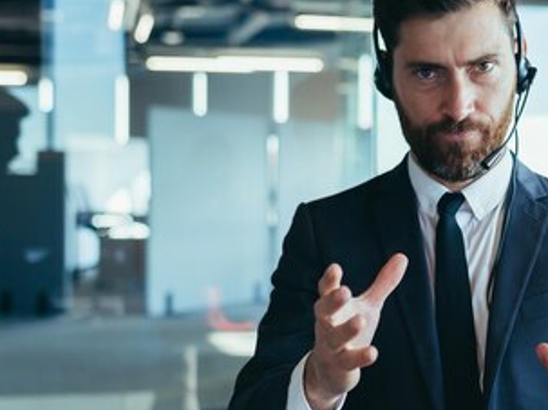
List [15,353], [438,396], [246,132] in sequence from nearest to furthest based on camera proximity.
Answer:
[438,396], [246,132], [15,353]

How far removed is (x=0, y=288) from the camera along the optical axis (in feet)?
22.1

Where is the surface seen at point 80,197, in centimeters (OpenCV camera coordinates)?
(-100, -4, 623)

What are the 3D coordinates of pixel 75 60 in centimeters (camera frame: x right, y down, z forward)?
(-102, -74, 621)

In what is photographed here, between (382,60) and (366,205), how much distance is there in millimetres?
188

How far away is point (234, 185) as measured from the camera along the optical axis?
580cm

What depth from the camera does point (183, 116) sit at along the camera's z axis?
5882 millimetres

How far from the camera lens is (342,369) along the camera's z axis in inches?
49.3

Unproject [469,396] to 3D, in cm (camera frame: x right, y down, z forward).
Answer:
(23, 23, 141)

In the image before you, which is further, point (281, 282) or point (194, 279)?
point (194, 279)

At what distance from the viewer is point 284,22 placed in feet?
19.8

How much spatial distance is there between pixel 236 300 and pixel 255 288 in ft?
0.54

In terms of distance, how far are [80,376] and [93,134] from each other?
1.27m

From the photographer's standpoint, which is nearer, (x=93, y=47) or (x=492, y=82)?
(x=492, y=82)

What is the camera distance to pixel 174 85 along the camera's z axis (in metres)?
6.02

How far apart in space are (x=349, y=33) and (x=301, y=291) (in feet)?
13.5

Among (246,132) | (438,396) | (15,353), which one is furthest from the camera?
(15,353)

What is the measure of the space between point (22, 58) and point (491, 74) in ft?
17.1

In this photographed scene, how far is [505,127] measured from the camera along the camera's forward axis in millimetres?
1448

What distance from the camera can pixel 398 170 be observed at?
1563 millimetres

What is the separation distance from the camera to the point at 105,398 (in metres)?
6.04

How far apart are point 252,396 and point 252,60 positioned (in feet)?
15.5

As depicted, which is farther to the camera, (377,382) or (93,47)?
(93,47)
